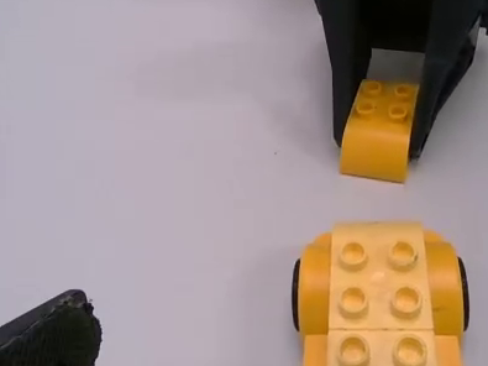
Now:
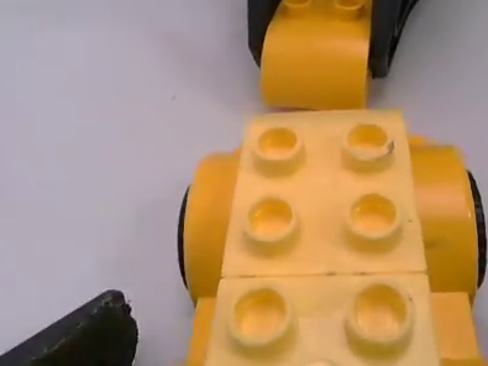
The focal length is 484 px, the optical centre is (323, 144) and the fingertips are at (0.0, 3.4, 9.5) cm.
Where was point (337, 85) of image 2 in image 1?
[388, 165]
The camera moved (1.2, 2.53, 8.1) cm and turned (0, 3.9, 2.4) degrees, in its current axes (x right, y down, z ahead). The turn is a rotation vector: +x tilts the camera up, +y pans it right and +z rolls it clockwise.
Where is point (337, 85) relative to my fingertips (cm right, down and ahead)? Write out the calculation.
Match in image 1: (388, 165)
Lens distortion: small
Corrected for the turn = (388, 165) rotated by (0, -3.9, -2.4) degrees = (356, 163)
Disparity in y = 163 - 85 = 78 px
Pixels from centre = 163 - 144 = 19 px
Depth = (focal length × move down - pixels from centre × move ahead) / disparity = (484 × 2.53 - 19 × 8.1) / 78 = (1224.52 - 153.9) / 78 = 1070.62 / 78 = 13.7 cm
Right of the camera = (x - centre x) × depth / focal length = (337 - 323) × 13.7 / 484 = 0.4 cm
Down from the camera = (y - centre y) × depth / focal length = (85 - 144) × 13.7 / 484 = -1.7 cm
Offset = (right, down, depth) - fingertips = (0.4, -1.7, 13.7) - (0.0, 3.4, 9.5) = (0.4, -5.1, 4.2) cm
Between the fingers? no
